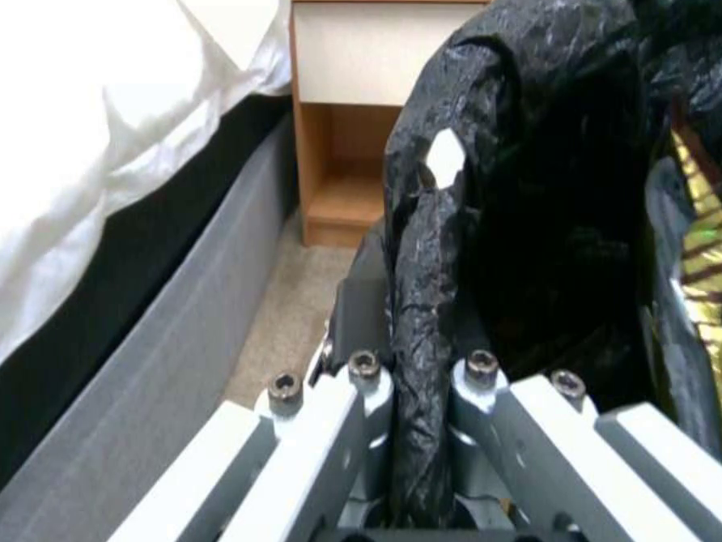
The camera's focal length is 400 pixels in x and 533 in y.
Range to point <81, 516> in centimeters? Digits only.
40.1
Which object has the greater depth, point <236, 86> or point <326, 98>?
point <326, 98>
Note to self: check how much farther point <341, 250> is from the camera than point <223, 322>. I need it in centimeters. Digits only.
32.3
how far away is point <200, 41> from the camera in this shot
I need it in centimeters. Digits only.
49.6
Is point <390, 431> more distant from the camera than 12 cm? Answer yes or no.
no
